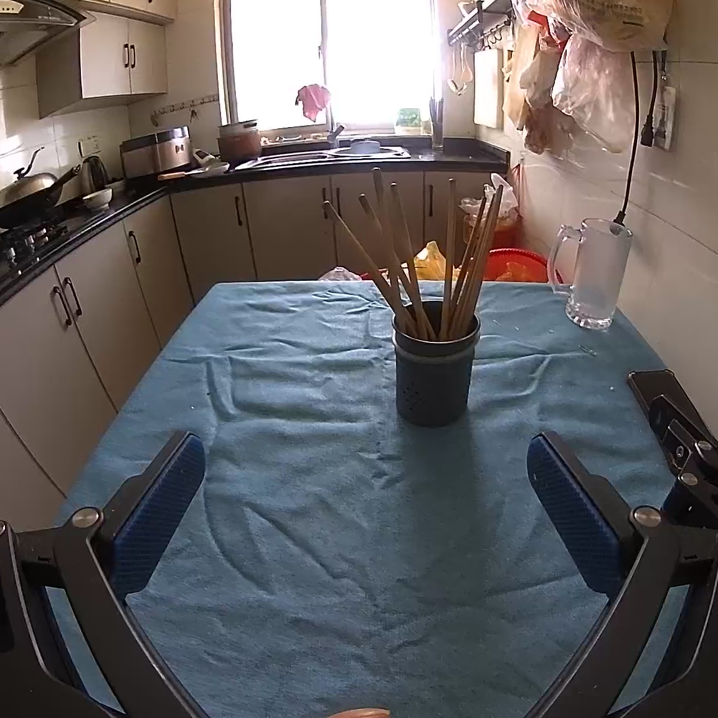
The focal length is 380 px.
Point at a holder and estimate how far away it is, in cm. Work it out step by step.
Location: (436, 373)
Edge pixels: (395, 371), (471, 370)
Apparent span = sqrt((471 - 395)^2 + (371 - 370)^2) = 76 px
Actual span ≈ 7.1 cm
Distance = focal length * actual span / apparent span = 380 * 7.1 / 76 = 35.5 cm
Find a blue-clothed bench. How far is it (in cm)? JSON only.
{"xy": [307, 563], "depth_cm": 24.8}
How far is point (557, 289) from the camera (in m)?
0.536
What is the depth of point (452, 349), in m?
0.321
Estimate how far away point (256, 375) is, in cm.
44.3
